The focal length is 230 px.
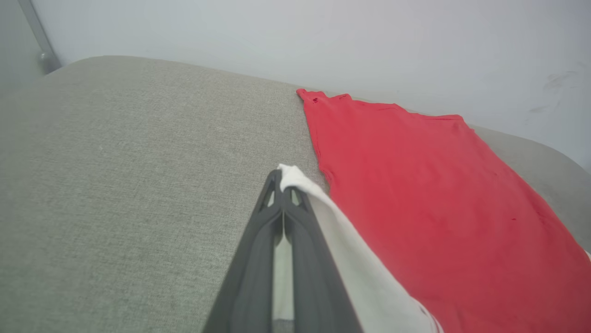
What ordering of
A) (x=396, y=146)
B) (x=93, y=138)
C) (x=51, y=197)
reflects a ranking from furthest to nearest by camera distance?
(x=396, y=146) → (x=93, y=138) → (x=51, y=197)

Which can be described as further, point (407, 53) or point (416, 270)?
point (407, 53)

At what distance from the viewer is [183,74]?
38.3 cm

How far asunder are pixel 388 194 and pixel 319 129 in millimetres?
127

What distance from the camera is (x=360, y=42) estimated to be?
1.791 ft

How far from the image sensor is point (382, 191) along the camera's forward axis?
26.1 cm

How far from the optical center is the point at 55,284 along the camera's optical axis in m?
0.15

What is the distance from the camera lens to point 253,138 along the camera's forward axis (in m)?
0.28

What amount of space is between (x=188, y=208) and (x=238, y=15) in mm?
493

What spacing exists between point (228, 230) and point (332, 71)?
0.52 metres

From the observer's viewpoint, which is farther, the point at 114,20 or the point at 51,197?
the point at 114,20

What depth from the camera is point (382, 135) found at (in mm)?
343

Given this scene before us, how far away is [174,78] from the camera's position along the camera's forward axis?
0.37 meters

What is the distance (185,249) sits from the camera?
180mm

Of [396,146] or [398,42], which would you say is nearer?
[396,146]

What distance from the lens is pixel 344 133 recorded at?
0.33 m

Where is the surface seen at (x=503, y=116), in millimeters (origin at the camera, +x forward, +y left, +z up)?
(664, -641, 131)

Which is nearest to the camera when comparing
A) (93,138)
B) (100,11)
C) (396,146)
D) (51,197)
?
(51,197)

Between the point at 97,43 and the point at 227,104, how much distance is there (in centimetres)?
53.5

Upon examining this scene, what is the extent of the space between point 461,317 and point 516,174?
27.6 centimetres

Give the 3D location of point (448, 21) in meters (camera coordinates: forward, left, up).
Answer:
(0.504, -0.357, 0.320)

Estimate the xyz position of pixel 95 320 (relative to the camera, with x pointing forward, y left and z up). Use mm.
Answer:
(141, 132, -108)

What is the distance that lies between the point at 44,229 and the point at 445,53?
0.77 meters
